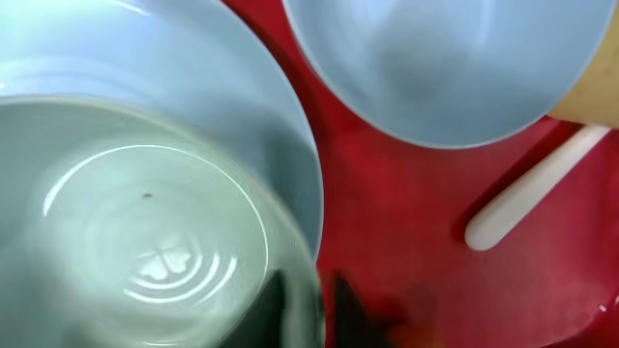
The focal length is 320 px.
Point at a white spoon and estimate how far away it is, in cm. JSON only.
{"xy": [499, 217], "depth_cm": 16.3}
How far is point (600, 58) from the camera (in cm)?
11.3
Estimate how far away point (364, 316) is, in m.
0.065
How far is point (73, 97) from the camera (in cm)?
11.5
